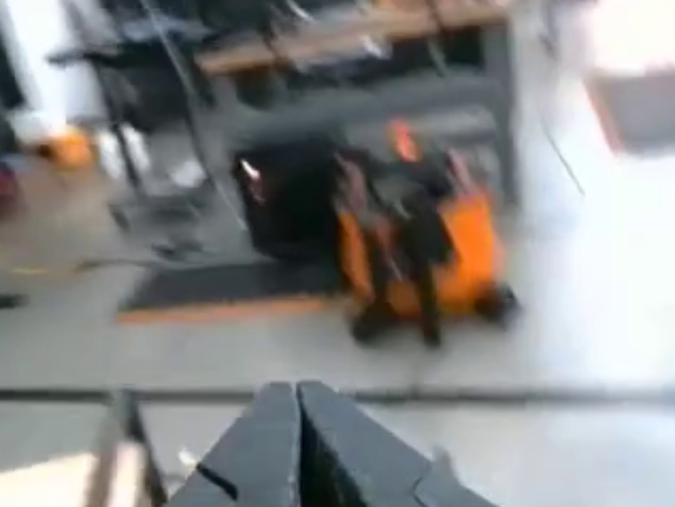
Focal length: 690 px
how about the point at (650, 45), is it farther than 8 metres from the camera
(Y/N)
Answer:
N.
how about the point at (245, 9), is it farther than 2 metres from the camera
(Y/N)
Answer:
Y.
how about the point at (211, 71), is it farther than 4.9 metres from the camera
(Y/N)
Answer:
N.
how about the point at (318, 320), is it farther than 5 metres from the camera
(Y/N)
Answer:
N.
